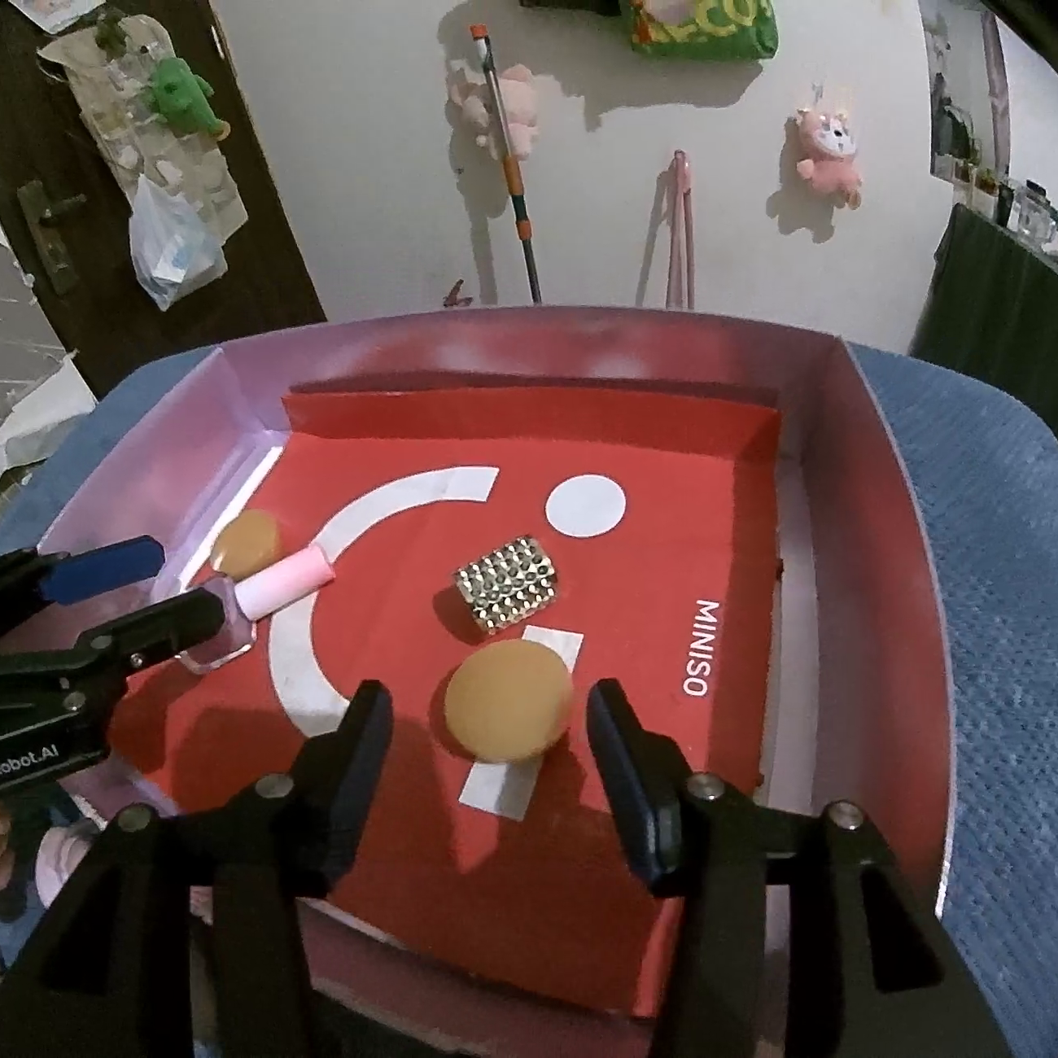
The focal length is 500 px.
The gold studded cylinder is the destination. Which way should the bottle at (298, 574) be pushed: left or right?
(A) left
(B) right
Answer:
(B) right
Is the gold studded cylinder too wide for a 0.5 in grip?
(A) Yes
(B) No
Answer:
(A) Yes
